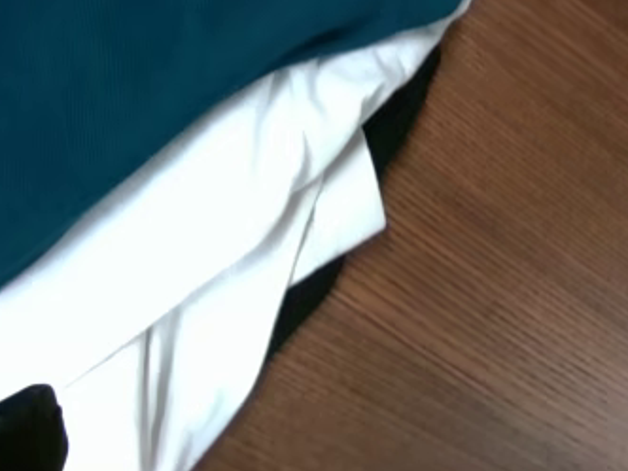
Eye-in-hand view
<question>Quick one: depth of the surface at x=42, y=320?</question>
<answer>The surface at x=42, y=320 sits about 17.3 centimetres away.</answer>
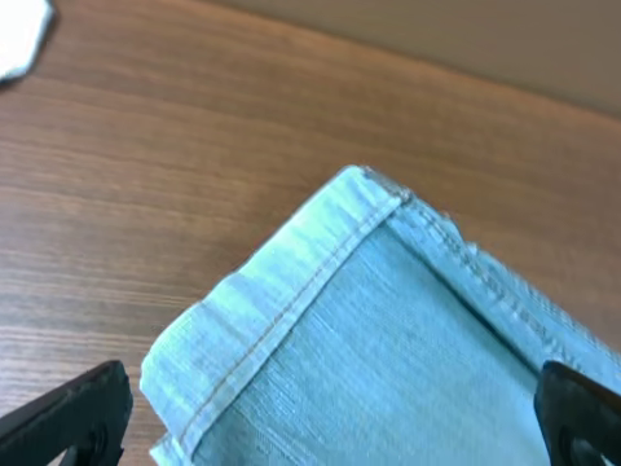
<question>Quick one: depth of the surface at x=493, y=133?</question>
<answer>The surface at x=493, y=133 sits about 30.7 centimetres away.</answer>
